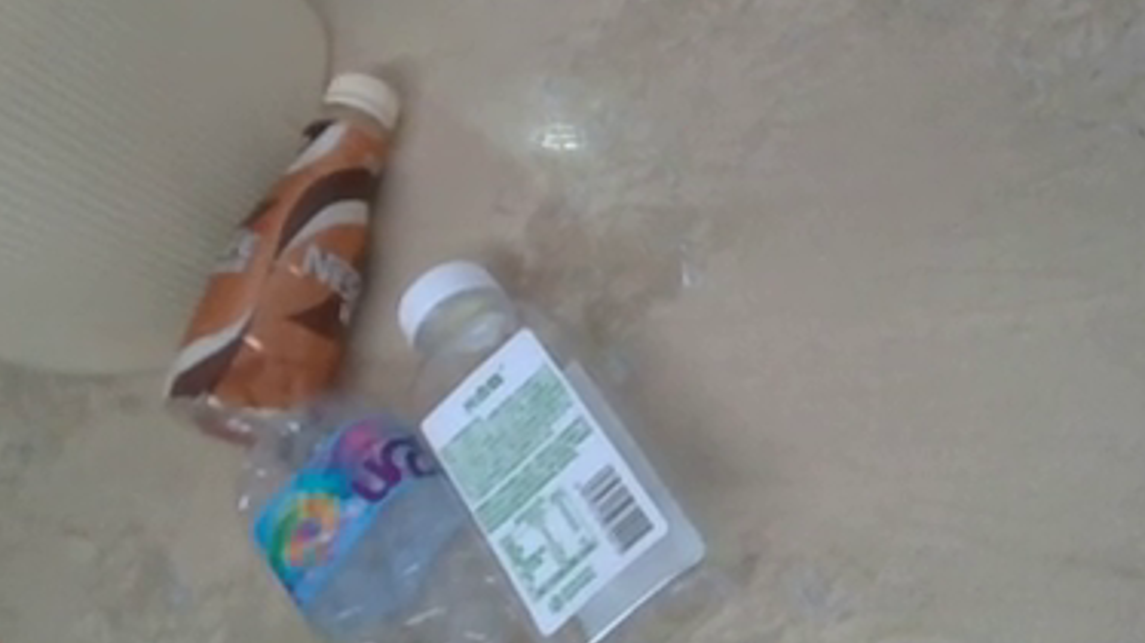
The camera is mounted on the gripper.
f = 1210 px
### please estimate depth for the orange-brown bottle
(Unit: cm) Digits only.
46.4

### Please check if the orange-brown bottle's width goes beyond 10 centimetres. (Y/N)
N

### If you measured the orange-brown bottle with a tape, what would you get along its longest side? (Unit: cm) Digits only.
16.8

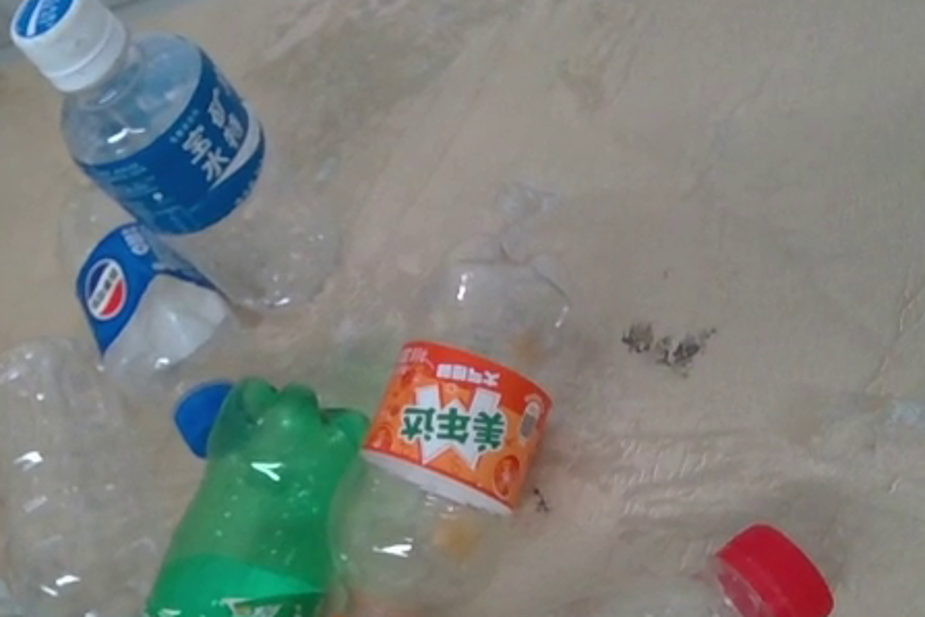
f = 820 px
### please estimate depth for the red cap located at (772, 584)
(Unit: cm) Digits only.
22.6

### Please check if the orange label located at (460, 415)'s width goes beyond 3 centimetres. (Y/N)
Y

